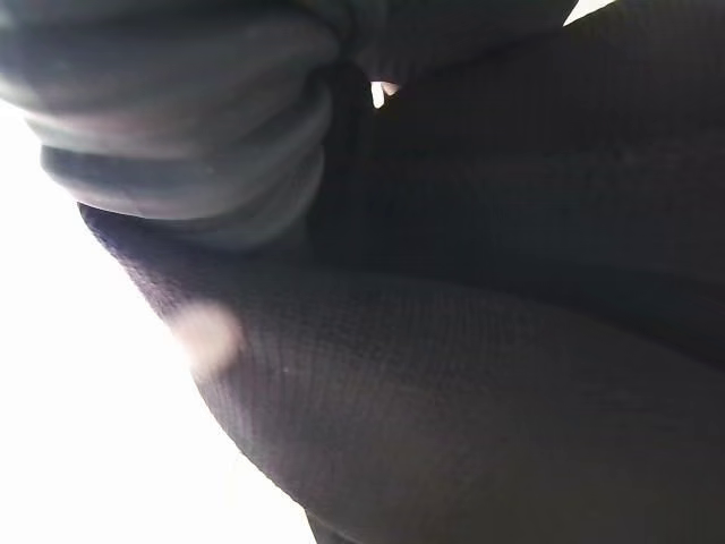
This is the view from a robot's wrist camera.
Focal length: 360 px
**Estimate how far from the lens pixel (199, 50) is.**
0.04 m

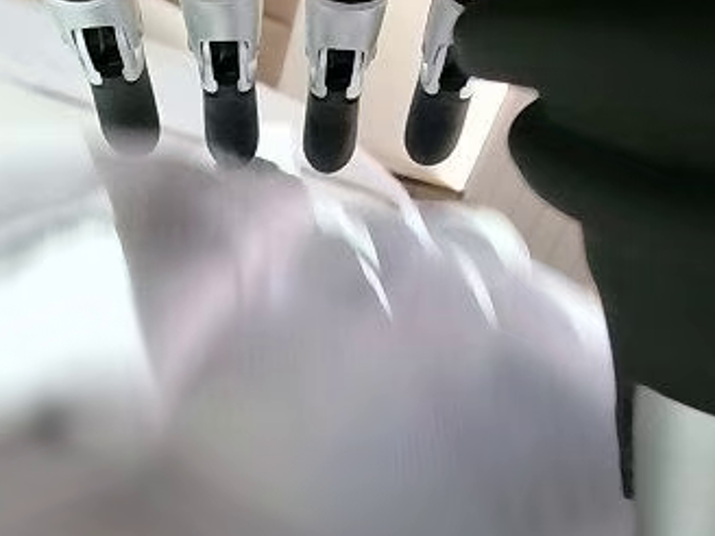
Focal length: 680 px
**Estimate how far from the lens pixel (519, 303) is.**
0.15 m

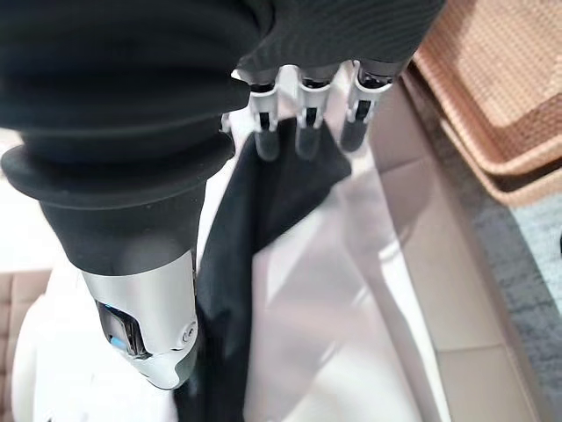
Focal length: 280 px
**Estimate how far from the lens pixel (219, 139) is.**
0.07 m

